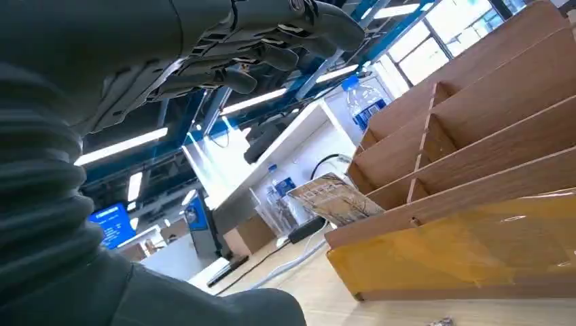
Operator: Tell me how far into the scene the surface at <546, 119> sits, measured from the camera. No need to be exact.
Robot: 0.15 meters
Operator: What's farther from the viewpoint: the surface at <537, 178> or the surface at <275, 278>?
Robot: The surface at <275, 278>
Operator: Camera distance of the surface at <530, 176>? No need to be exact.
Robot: 0.14 meters
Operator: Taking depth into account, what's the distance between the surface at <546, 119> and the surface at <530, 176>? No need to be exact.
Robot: 0.03 meters
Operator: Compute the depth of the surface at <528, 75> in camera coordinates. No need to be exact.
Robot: 0.20 meters
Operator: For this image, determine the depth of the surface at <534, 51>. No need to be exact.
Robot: 0.20 meters
